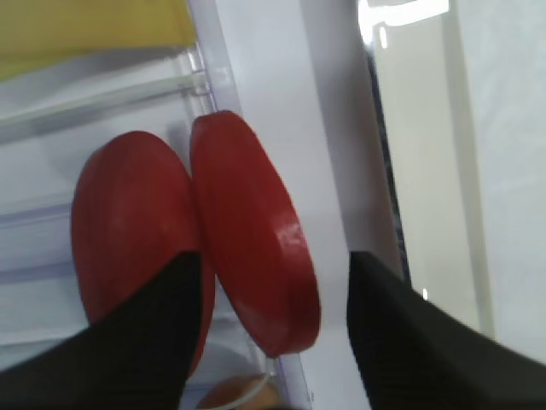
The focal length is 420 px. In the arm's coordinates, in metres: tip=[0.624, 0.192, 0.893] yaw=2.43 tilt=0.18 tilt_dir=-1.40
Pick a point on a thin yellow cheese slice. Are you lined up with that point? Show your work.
Thin yellow cheese slice: pixel (93, 31)
Going straight down, the gripper lands at: (277, 281)
Offset right in the image ≈ -0.057 m
Offset up in the image ≈ 0.070 m
Image right, in the arm's axes = (cos(yaw), sin(yaw)) = (cos(2.43), sin(2.43)) = (-0.757, 0.653)
Image up, in the arm's axes = (-sin(yaw), cos(yaw)) = (-0.653, -0.757)
Move = offset right × image right + offset up × image up = -0.057 × (-0.757, 0.653) + 0.070 × (-0.653, -0.757) = (-0.003, -0.090) m
Target = tip + move = (0.624, 0.192) + (-0.003, -0.090) = (0.621, 0.102) m
Distance to move = √((-0.003)² + (-0.090)²) = 0.090 m
Lined up (within 0.02 m)? 0.090 ≥ 0.02, so no
